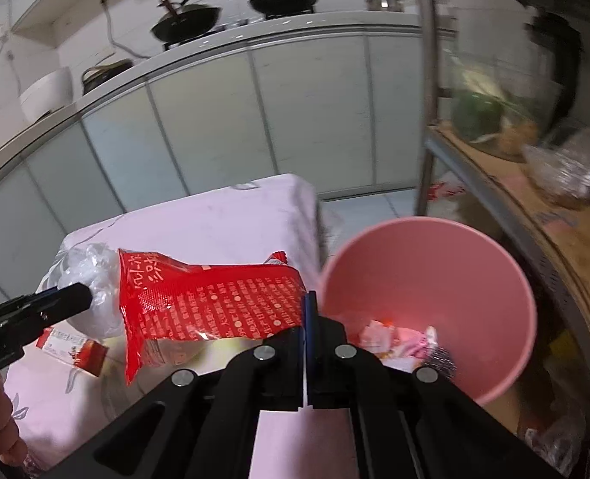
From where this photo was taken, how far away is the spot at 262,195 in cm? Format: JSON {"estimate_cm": 37.4}
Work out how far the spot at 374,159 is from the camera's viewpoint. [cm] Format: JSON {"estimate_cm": 100.5}
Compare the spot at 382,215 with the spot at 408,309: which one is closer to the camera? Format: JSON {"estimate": "spot at 408,309"}
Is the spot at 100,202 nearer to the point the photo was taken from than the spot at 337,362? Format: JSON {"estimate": false}
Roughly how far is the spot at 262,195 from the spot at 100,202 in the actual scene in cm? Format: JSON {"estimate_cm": 98.6}
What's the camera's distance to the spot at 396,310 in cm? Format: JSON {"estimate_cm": 38.0}
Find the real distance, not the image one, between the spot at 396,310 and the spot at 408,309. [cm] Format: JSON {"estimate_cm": 1.9}
